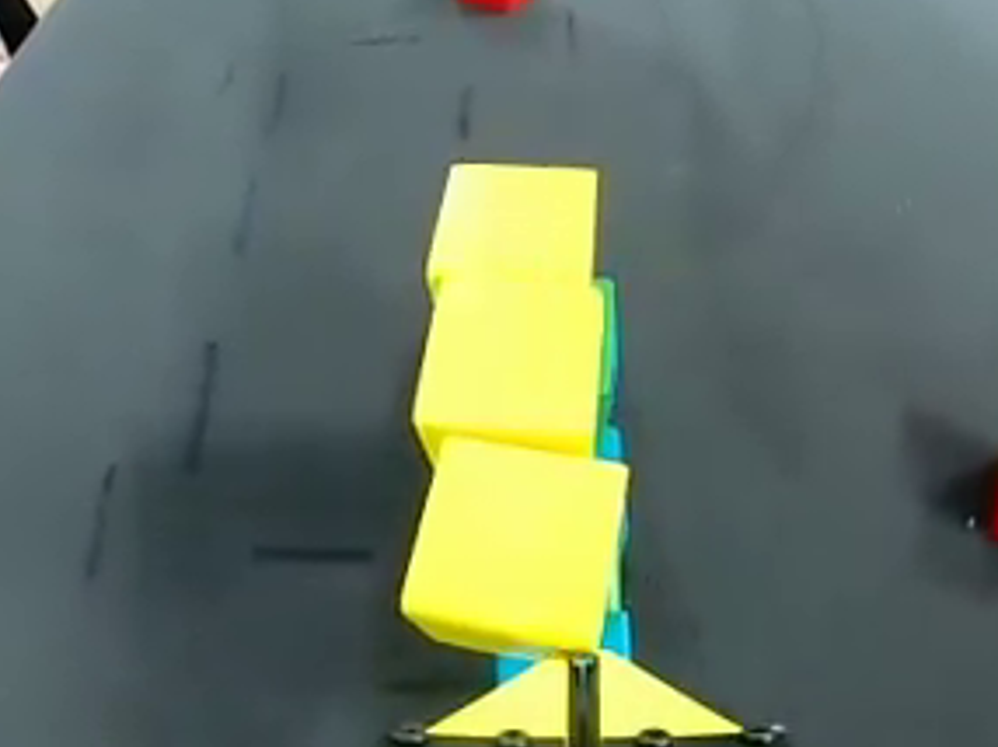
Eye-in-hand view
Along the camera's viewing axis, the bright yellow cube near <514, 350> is 12.8 centimetres out.
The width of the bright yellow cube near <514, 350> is 3.0 centimetres.
